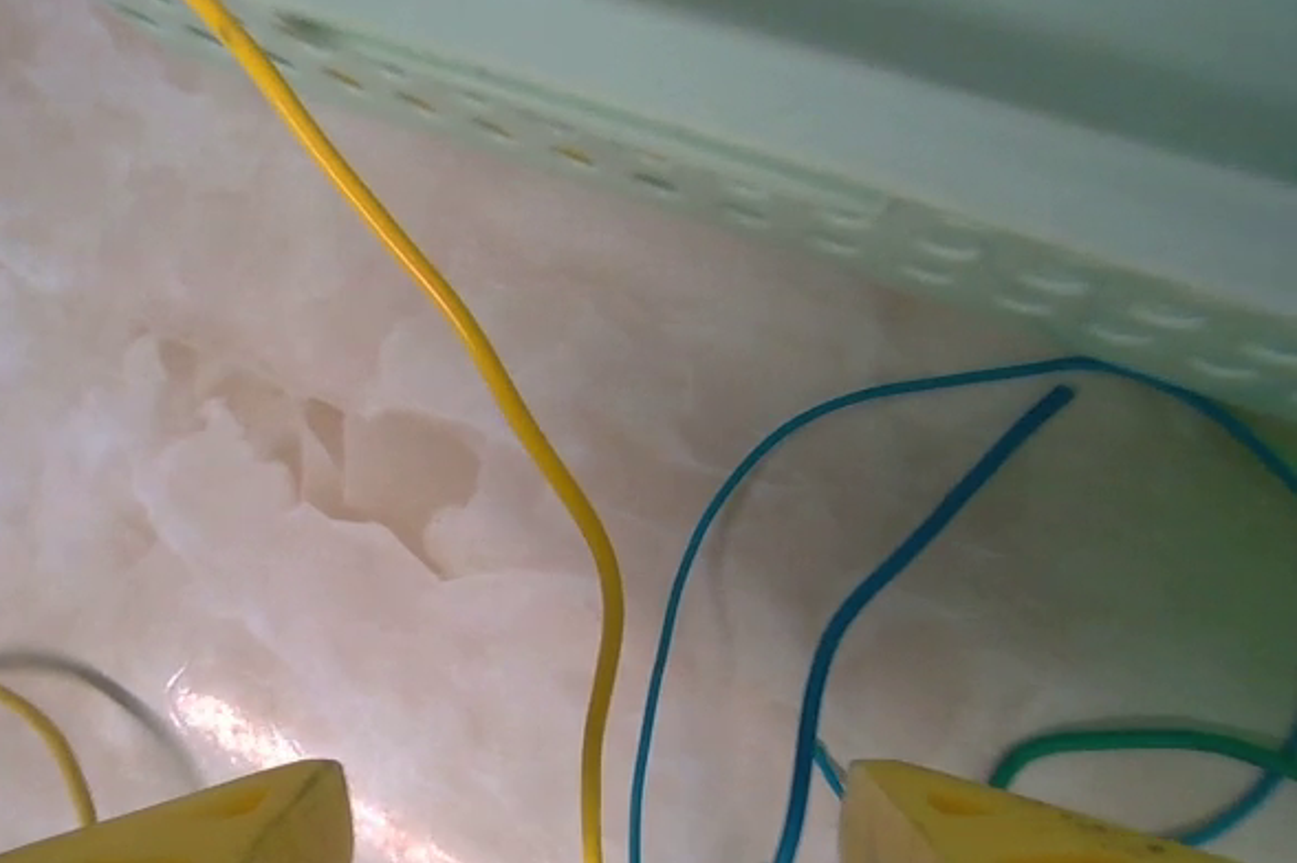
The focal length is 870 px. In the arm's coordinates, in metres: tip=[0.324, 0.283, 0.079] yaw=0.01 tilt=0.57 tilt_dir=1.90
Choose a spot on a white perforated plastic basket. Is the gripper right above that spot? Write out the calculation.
White perforated plastic basket: pixel (1044, 130)
Where the gripper would land: (669, 697)
Gap right in the image ≈ 0.043 m
Gap up in the image ≈ 0.063 m
Image right, in the arm's axes = (cos(yaw), sin(yaw)) = (cos(0.01), sin(0.01)) = (1.000, 0.010)
Image up, in the arm's axes = (-sin(yaw), cos(yaw)) = (-0.010, 1.000)
Move = gap right × image right + gap up × image up = 0.043 × (1.000, 0.010) + 0.063 × (-0.010, 1.000) = (0.042, 0.063) m
Target = tip + move = (0.324, 0.283) + (0.042, 0.063) = (0.366, 0.346) m
Length of the move = √(0.042² + 0.063²) = 0.076 m
Lined up (within 0.02 m)? 0.076 ≥ 0.02, so no
